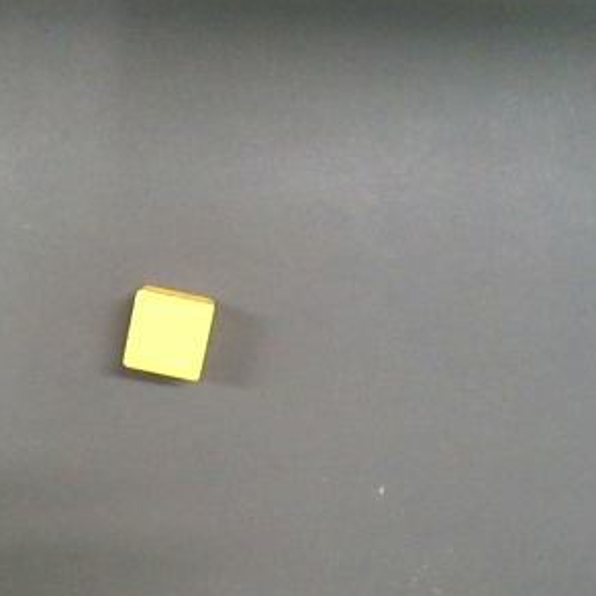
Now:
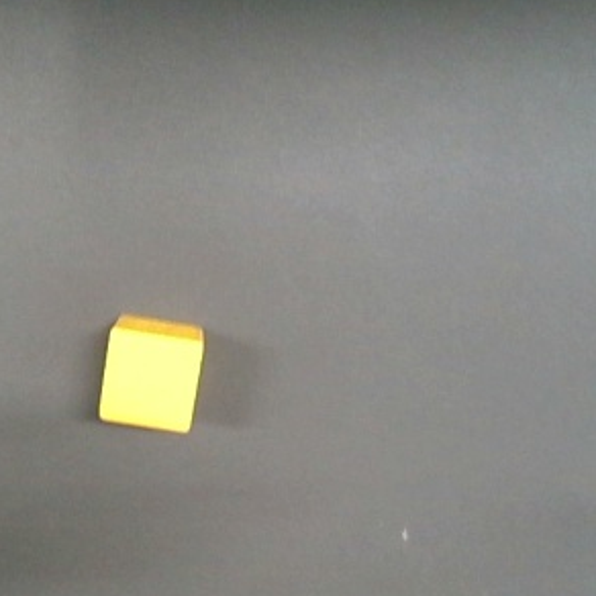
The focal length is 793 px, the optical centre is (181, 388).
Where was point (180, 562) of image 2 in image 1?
[185, 505]
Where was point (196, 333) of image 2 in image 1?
[209, 301]
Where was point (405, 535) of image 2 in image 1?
[381, 490]
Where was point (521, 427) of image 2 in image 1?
[484, 399]
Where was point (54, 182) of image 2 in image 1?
[94, 170]
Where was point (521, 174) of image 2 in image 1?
[488, 181]
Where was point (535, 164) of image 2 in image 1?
[500, 173]
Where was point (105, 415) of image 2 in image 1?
[127, 364]
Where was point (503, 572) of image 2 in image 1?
[466, 527]
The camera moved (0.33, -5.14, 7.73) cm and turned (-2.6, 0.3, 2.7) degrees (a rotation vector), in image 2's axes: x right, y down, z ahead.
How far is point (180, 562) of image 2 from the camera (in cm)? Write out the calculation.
Same point in image 1: (185, 505)
Lens distortion: small
Without the rotation = (185, 505) rotated by (2.6, -0.3, -2.7) degrees = (185, 468)
Disparity in y = 468 - 562 = -94 px
Pixels from centre = 468 - 388 = 80 px
Depth = (focal length × move down - pixels from centre × move ahead) / disparity = (793 × (-5.14) - 80 × 7.73) / (-94) = (-4076.02 - 618.4) / (-94) = -4694.42 / (-94) = 49.9 cm
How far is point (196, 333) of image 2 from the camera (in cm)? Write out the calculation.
Same point in image 1: (209, 301)
Lens distortion: small
Without the rotation = (209, 301) rotated by (2.6, -0.3, -2.7) degrees = (200, 263)
Disparity in y = 263 - 333 = -70 px
Pixels from centre = 263 - 388 = -125 px
Depth = (focal length × move down - pixels from centre × move ahead) / disparity = (793 × (-5.14) - (-125) × 7.73) / (-70) = (-4076.02 - (-966.25)) / (-70) = -3109.77 / (-70) = 44.4 cm
